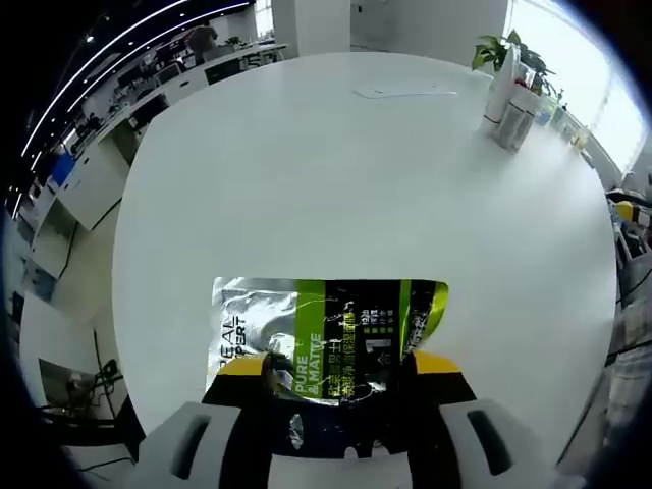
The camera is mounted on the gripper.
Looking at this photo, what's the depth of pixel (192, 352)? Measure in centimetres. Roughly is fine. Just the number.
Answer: 12
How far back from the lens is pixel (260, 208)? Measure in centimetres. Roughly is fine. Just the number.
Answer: 18
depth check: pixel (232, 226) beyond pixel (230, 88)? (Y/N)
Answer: N
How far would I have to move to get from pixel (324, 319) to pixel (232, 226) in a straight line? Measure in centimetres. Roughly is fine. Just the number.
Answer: 12
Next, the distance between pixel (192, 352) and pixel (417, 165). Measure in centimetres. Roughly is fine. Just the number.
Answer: 27
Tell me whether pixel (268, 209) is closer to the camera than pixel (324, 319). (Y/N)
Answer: N
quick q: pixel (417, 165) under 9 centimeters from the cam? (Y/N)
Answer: N
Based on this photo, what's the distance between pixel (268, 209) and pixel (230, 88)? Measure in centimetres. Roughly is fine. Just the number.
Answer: 53
